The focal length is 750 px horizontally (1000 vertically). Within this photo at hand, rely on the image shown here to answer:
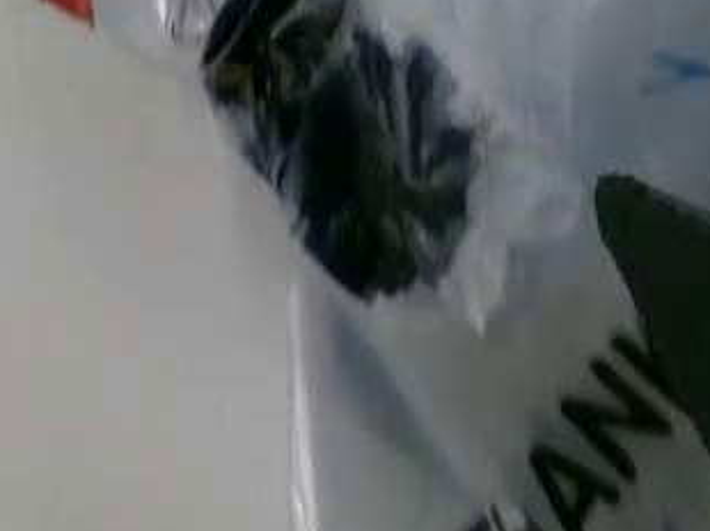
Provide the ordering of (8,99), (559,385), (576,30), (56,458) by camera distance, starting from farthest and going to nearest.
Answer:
(56,458) > (8,99) > (559,385) > (576,30)

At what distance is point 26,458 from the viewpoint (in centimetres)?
40.0

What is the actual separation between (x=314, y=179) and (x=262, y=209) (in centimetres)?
5.8

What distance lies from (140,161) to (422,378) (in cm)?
12.4

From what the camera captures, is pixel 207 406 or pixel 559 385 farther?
pixel 207 406

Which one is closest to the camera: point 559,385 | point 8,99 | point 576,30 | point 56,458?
point 576,30

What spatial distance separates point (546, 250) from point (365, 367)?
61 millimetres

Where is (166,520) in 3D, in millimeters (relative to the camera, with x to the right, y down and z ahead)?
(-93, 95, 364)

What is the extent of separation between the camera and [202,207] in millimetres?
271

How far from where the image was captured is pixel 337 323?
0.765 feet

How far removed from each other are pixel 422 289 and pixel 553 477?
5.4 cm

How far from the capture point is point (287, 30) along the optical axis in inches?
7.95

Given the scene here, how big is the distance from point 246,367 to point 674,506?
0.489 feet

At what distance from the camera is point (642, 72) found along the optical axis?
170 millimetres

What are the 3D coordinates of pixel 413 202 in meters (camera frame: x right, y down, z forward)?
(0.014, -0.013, 0.200)

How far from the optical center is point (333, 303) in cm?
23.3

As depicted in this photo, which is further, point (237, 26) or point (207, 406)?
point (207, 406)

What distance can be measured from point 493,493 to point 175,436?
0.16 meters

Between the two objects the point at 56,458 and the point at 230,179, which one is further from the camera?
the point at 56,458

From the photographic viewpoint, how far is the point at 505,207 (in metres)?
0.19

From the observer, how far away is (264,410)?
0.30 m

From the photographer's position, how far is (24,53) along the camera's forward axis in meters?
0.28

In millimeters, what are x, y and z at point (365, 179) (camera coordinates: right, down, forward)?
(2, -17, 202)
